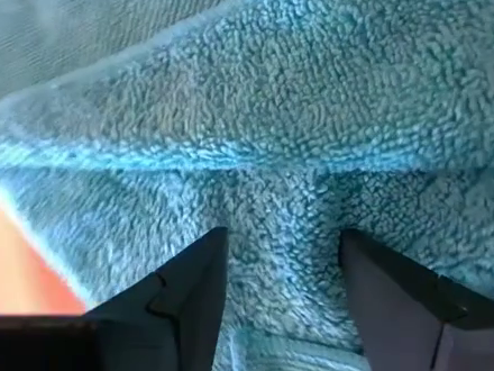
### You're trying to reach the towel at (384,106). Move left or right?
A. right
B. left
A

